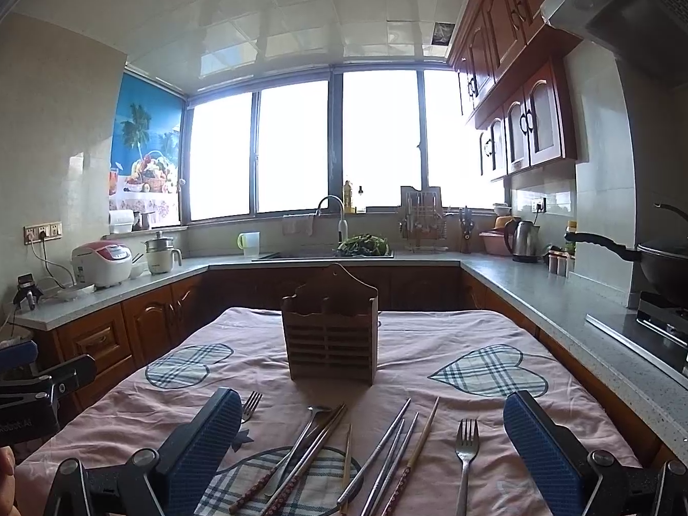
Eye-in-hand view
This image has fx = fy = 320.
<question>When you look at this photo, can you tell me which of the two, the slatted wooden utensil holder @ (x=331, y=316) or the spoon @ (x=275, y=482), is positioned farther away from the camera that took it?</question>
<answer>the slatted wooden utensil holder</answer>
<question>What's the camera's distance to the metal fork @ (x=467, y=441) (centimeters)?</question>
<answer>33 centimeters</answer>
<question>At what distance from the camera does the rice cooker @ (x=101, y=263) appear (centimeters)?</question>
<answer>100 centimeters</answer>
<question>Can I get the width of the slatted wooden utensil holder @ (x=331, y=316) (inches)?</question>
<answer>6 inches</answer>
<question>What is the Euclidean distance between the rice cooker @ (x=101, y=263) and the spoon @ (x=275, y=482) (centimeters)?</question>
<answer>135 centimeters</answer>
